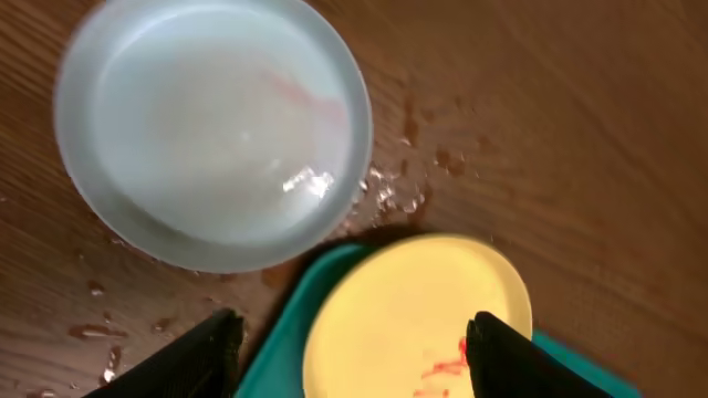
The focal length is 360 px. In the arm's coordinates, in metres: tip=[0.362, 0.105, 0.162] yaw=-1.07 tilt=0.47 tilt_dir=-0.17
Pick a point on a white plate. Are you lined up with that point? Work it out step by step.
White plate: at (212, 108)
Spot straight below the gripper: (283, 227)
Offset right in the image ≈ -0.044 m
Offset up in the image ≈ 0.079 m
Image right, in the arm's axes = (cos(yaw), sin(yaw)) = (cos(-1.07), sin(-1.07)) = (0.480, -0.877)
Image up, in the arm's axes = (-sin(yaw), cos(yaw)) = (0.877, 0.480)
Move = offset right · image right + offset up · image up = -0.044 · (0.480, -0.877) + 0.079 · (0.877, 0.480) = (0.048, 0.077) m
Target = tip + move = (0.362, 0.105) + (0.048, 0.077) = (0.410, 0.182) m
Length of the move = √(0.048² + 0.077²) = 0.091 m
Lined up (within 0.02 m)? 0.091 ≥ 0.02, so no
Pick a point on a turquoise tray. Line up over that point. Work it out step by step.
Turquoise tray: at (273, 375)
Spot straight below the gripper: (283, 227)
Offset right in the image ≈ -0.008 m
Offset up in the image ≈ -0.110 m
Image right, in the arm's axes = (cos(yaw), sin(yaw)) = (cos(-1.07), sin(-1.07)) = (0.480, -0.877)
Image up, in the arm's axes = (-sin(yaw), cos(yaw)) = (0.877, 0.480)
Move = offset right · image right + offset up · image up = -0.008 · (0.480, -0.877) + (-0.110) · (0.877, 0.480) = (-0.100, -0.046) m
Target = tip + move = (0.362, 0.105) + (-0.100, -0.046) = (0.262, 0.059) m
Length of the move = √((-0.100)² + (-0.046)²) = 0.110 m
Already lined up (within 0.02 m)? 0.110 ≥ 0.02, so no
